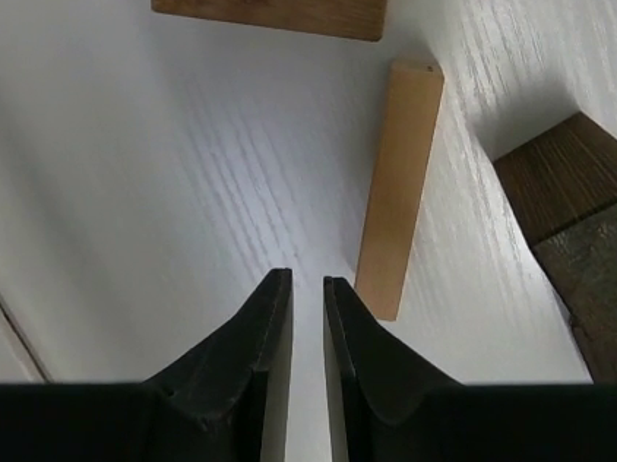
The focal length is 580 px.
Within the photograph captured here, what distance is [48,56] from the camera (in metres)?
0.183

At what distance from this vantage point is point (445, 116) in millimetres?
172

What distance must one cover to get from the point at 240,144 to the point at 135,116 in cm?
3.6

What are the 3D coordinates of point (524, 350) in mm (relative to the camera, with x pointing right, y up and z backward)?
(75, -41, -200)

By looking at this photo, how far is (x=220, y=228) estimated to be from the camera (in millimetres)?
199

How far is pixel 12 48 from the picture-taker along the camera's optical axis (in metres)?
0.184

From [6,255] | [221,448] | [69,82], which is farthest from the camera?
[6,255]

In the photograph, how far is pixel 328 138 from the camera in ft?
0.590

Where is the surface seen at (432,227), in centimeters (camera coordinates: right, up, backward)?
(4.0, 0.1, -18.7)

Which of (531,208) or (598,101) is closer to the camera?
(531,208)

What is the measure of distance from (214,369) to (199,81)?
11.7 cm

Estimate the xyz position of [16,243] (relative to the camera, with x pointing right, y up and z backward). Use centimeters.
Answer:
(-10.9, -0.5, -21.4)

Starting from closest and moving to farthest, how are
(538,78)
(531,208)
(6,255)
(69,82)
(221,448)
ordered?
(221,448)
(531,208)
(538,78)
(69,82)
(6,255)

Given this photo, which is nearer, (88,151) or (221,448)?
(221,448)

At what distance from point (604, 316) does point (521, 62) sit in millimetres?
77

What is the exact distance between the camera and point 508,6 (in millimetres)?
156

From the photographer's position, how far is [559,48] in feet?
0.522

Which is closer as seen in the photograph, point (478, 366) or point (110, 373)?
point (478, 366)

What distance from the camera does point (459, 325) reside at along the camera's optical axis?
0.200 metres

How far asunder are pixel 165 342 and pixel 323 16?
0.460 feet

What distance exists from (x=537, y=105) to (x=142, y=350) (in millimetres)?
166

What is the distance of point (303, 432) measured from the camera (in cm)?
23.0
